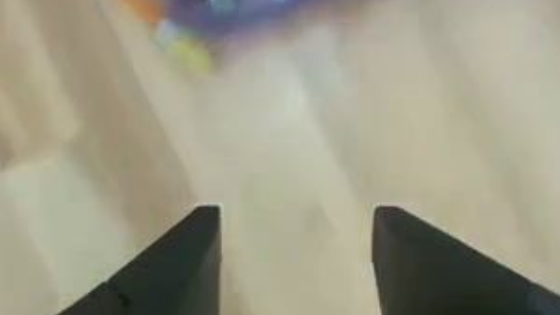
> Along the viewing direction, how far away is the spot at pixel (x=64, y=89)?
298 millimetres.
> What depth does the camera see the spot at pixel (x=528, y=188) at?
315 millimetres.
> What is the depth value of the spot at pixel (x=359, y=109)?
310 millimetres.
> What's the depth of the spot at pixel (x=318, y=231) in this frame?
306 millimetres.
> For this image, determine the depth of the spot at pixel (x=536, y=173).
316 millimetres.
> How much is the distance from the spot at pixel (x=528, y=188) to the spot at pixel (x=536, y=173)?
9 millimetres.
> Looking at this photo, what's the depth of the spot at pixel (x=275, y=79)?
307 millimetres.
> Is the spot at pixel (x=158, y=19) out past 220 millimetres from the camera?
Yes.
